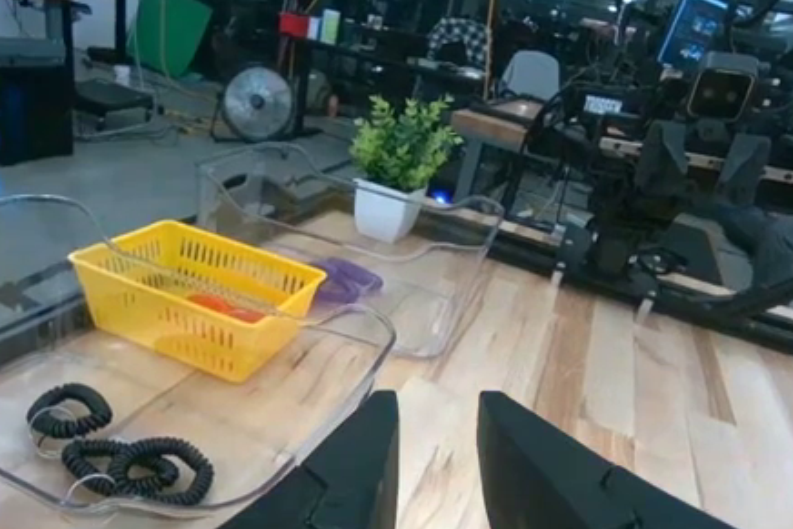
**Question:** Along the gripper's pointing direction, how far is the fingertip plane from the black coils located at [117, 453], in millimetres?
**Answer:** 172 millimetres

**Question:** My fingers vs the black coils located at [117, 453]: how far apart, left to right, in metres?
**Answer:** 0.155 metres left

